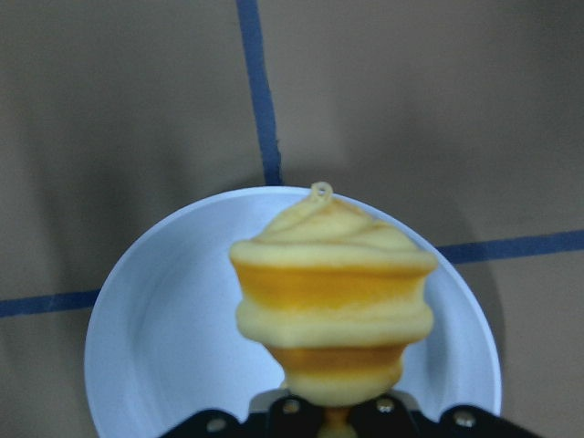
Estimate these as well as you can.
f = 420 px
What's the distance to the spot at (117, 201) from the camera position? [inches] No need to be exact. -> Roughly 9 in from the viewpoint.
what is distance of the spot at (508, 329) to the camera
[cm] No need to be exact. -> Close to 21 cm.
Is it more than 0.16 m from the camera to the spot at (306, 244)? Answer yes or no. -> No.
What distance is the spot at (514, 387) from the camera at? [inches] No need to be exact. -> About 9 in.
